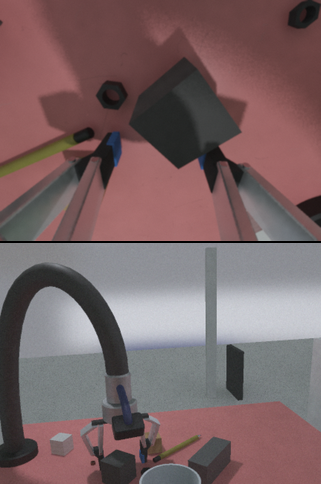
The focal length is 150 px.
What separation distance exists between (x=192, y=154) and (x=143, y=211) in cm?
15.1

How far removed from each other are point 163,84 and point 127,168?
0.108 metres

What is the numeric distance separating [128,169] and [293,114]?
16.2 cm

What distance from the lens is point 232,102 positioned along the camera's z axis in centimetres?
12.7

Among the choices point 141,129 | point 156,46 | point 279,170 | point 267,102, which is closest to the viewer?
point 141,129

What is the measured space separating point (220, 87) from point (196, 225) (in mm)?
201

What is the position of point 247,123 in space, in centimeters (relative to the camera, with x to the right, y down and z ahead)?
(7.7, 0.3, 13.7)

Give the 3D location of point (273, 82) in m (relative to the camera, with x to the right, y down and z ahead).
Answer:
(0.087, -0.029, 0.119)

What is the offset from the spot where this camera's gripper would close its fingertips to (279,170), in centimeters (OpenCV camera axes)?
(12.8, 3.2, 2.4)

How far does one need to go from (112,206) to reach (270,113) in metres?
0.206

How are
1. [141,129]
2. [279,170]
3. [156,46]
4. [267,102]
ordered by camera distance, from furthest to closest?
[279,170] → [267,102] → [156,46] → [141,129]

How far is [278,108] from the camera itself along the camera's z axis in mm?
130

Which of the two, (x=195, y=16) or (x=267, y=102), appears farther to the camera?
(x=267, y=102)

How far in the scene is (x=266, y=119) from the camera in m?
0.135

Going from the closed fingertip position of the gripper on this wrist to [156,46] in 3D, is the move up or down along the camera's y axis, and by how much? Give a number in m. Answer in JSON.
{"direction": "up", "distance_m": 0.073}

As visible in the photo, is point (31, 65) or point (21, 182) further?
point (21, 182)

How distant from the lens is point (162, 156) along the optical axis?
15.6 cm

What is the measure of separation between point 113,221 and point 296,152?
0.237 m

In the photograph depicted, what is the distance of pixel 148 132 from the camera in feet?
0.287

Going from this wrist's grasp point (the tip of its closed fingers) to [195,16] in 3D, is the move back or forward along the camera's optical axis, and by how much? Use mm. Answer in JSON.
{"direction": "back", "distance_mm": 43}

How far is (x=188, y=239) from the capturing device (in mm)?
240

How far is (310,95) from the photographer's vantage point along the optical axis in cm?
12.4

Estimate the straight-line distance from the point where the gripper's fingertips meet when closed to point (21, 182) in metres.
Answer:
0.168

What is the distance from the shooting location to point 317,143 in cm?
14.8

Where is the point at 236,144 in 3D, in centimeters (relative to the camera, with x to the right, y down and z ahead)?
(7.3, 2.3, 14.9)

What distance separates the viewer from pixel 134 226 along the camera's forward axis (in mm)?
221
